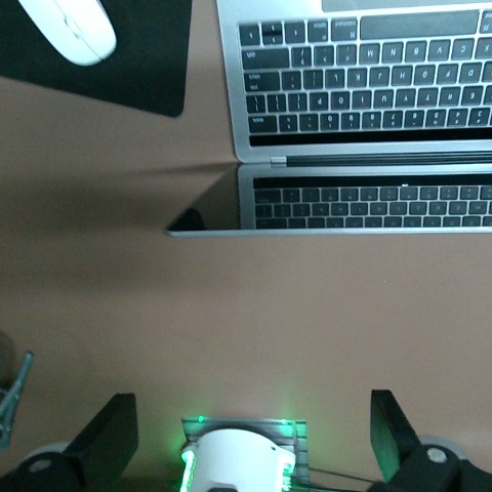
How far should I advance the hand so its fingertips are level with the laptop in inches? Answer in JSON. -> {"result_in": 8.0}
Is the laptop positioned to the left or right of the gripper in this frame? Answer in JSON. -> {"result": "right"}
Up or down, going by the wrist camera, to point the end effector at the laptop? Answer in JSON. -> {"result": "up"}
